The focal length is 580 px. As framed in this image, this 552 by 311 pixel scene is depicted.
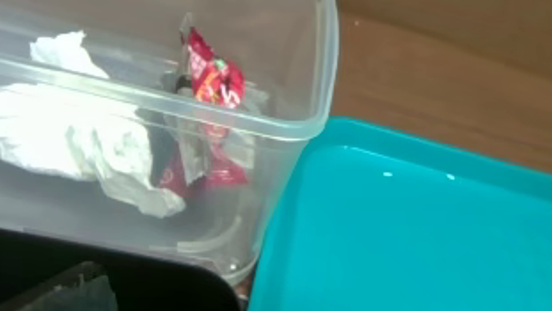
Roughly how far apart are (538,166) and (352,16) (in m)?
0.25

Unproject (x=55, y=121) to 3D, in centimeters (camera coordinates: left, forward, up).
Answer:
(10.5, 30.7, 1.8)

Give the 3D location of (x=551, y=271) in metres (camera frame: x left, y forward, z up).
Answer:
(-0.178, 0.357, -0.076)

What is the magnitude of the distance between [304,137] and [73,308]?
152 mm

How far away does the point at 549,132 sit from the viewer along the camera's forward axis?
506 mm

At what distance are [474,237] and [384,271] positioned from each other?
0.252 ft

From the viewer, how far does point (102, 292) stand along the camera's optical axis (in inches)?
4.02

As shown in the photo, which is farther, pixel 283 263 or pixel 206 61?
pixel 206 61

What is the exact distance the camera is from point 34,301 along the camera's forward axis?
3.39 inches

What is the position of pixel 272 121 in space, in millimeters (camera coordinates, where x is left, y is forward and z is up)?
(1, 234, 14)

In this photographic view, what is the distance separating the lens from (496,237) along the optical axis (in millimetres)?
369

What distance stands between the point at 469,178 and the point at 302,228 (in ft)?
0.47

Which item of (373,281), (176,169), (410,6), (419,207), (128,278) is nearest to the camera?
(128,278)

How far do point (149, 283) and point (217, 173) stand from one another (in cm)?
5.7

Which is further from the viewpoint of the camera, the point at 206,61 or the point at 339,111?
the point at 339,111

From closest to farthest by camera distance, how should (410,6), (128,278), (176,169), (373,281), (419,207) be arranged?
(128,278)
(176,169)
(373,281)
(419,207)
(410,6)

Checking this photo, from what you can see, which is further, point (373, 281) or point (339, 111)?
point (339, 111)

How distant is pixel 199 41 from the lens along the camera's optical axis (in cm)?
39.0

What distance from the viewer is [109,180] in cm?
29.9

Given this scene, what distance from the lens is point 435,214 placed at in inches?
14.69

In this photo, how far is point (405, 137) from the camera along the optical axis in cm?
40.4

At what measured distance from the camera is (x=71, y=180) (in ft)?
1.00

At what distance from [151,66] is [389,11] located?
0.930 ft
